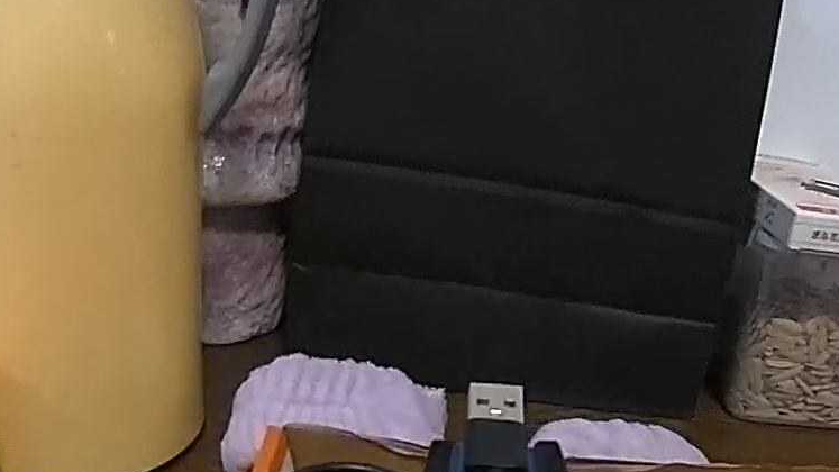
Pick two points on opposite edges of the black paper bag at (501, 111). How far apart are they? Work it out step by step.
Physical size ≈ 24.9 cm
Edge pixels: (310, 80), (754, 152)
Size in the image = √((754 − 310)² + (152 − 80)²) = 450 px
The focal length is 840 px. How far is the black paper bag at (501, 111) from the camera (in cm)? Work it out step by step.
Depth = focal length × physical size ÷ size in the image = 840 × 24.9 ÷ 450 = 46.5 cm
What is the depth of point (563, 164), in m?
0.457
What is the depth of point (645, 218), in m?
0.462
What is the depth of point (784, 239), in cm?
42.1
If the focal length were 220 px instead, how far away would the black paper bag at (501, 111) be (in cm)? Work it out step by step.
Depth = focal length × physical size ÷ size in the image = 220 × 24.9 ÷ 450 = 12.2 cm
